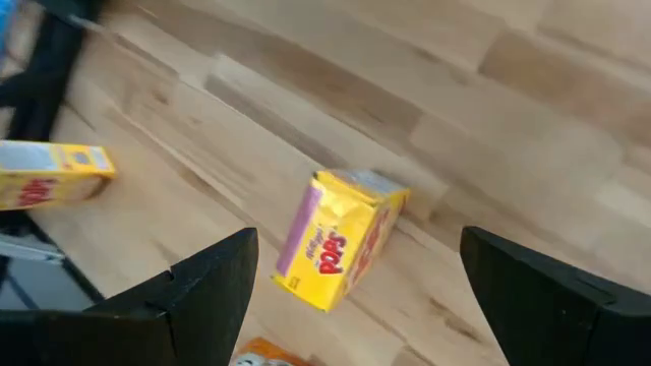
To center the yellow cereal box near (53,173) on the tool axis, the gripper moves 12.5 in left and 2.4 in down.
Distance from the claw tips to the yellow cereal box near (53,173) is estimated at 15.9 in.
